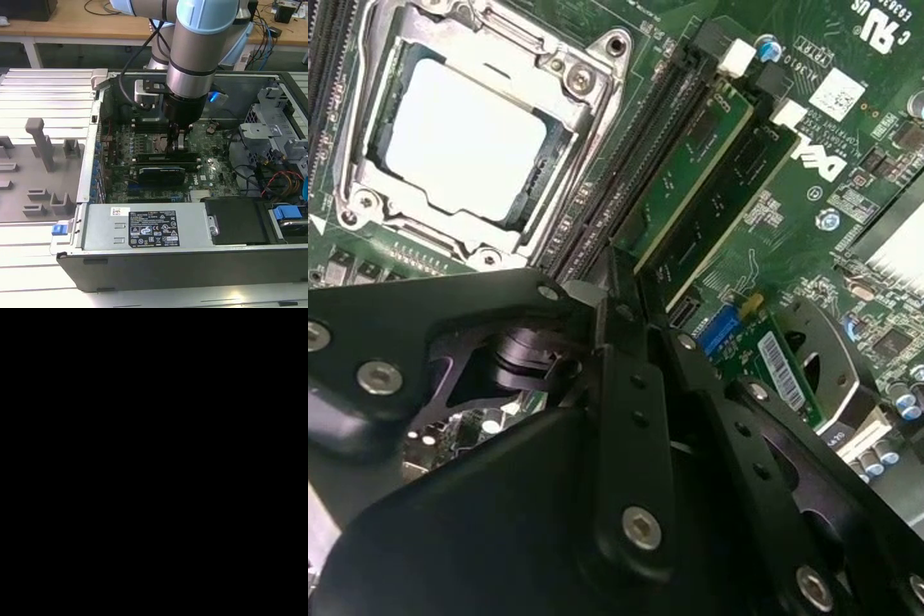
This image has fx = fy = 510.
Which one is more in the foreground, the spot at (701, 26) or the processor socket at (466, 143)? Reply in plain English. the spot at (701, 26)
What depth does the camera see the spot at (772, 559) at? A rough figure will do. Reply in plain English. It's about 3 inches away.
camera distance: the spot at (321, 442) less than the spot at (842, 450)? Yep
